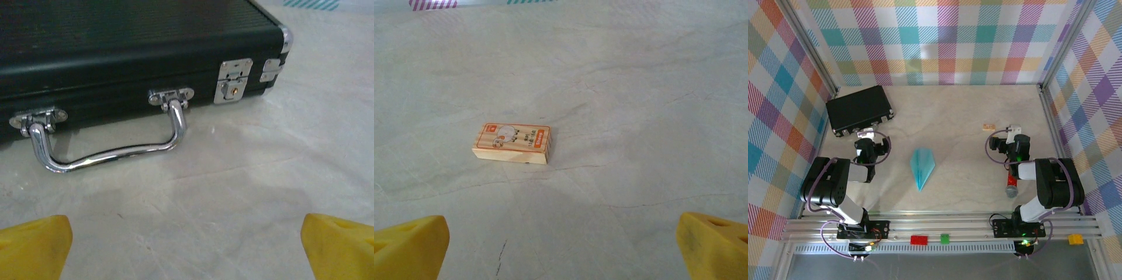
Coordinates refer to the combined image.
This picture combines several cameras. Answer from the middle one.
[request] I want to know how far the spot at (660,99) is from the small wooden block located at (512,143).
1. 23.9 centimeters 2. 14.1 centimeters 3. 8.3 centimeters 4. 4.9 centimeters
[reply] 2. 14.1 centimeters
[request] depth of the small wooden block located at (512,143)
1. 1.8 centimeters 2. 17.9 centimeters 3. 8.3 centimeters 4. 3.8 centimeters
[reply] 2. 17.9 centimeters
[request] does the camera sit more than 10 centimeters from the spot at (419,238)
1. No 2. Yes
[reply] 1. No
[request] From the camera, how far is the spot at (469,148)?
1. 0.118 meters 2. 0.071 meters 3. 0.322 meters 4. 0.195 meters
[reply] 4. 0.195 meters
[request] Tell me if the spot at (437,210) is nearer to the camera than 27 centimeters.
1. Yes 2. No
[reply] 1. Yes
